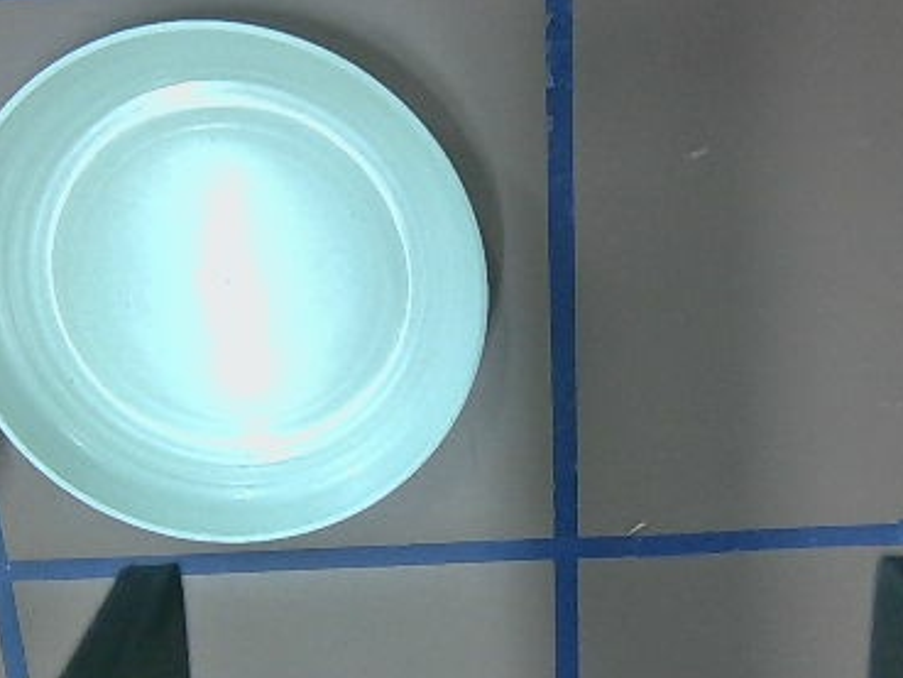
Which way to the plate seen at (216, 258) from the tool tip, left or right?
left
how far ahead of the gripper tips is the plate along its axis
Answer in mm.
272
